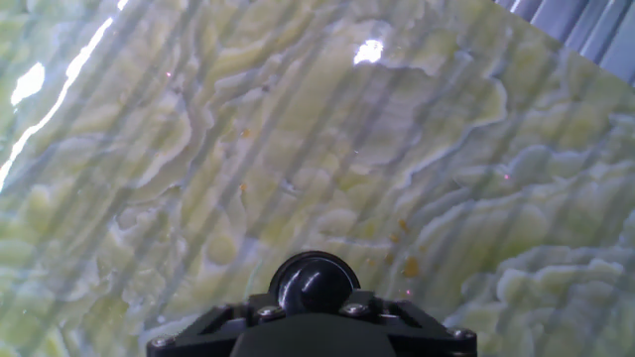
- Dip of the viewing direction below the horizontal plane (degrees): 86
